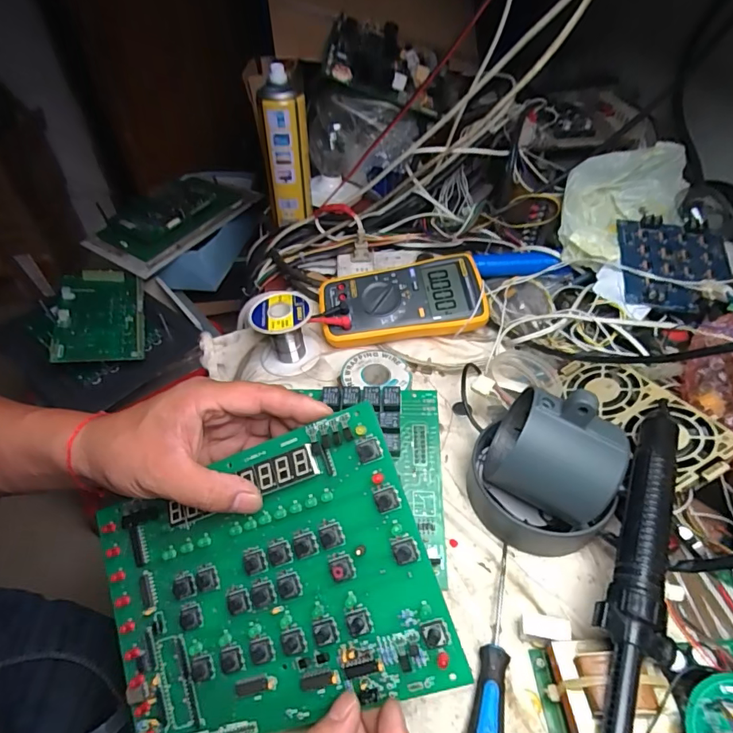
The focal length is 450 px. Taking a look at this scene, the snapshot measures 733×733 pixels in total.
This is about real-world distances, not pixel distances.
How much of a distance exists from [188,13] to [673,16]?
0.92m

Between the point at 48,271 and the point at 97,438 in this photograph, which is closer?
the point at 97,438

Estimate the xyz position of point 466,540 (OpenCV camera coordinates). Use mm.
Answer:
(79, 138, 367)

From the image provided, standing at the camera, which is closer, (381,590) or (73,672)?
(381,590)

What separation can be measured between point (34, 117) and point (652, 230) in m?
1.67

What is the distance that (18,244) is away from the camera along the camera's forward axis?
1.32 meters

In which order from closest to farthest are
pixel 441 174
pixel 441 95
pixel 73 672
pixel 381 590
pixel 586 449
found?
pixel 381 590 → pixel 586 449 → pixel 73 672 → pixel 441 174 → pixel 441 95

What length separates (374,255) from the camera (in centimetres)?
61.2

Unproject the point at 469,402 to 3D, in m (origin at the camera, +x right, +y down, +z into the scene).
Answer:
(0.102, 0.035, 0.459)

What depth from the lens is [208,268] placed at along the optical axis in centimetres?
81.5

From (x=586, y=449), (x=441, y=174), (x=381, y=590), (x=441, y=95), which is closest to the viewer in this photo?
(x=381, y=590)

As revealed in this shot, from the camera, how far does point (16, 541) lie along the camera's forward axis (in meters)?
1.00

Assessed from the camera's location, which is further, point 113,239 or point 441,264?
point 113,239

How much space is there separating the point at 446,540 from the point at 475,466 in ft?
0.21

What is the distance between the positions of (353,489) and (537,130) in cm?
52.0

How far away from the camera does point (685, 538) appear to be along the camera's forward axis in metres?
0.36

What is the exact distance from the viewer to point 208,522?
0.978 feet

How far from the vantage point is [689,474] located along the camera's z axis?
34.2 centimetres

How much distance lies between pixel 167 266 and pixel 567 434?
28.32 inches

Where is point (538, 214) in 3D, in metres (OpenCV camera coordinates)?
(0.221, -0.197, 0.593)

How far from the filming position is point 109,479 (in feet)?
0.89

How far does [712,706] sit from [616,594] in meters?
0.06

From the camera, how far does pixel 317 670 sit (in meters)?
0.27
